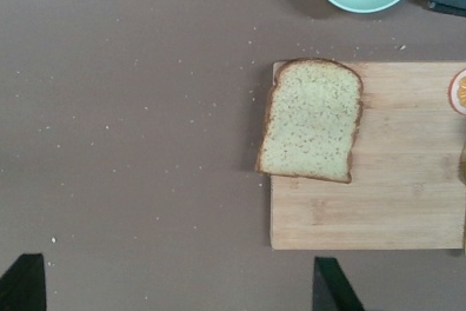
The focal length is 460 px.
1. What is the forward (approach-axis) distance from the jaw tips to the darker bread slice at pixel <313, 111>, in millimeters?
about 357 mm
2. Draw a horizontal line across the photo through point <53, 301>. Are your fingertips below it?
no
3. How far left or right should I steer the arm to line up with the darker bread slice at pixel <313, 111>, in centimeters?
12.8 cm to the right
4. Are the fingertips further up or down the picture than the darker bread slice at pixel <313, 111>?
down
